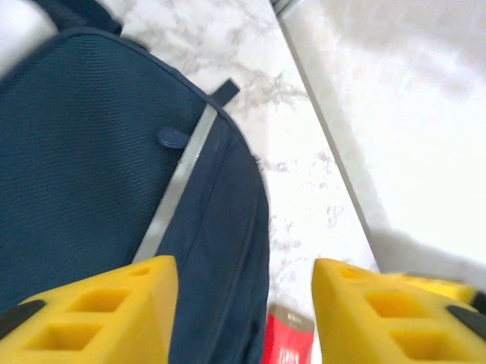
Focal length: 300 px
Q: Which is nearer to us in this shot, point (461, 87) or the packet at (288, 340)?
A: the packet at (288, 340)
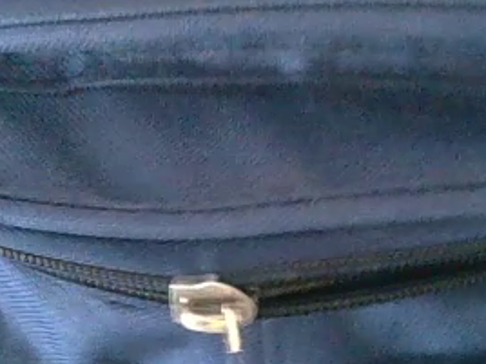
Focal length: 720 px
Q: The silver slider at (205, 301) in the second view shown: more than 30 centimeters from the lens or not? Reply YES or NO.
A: NO
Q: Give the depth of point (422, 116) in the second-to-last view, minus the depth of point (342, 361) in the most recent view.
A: 33.3 centimeters
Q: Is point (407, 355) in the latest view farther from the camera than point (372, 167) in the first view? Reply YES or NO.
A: NO
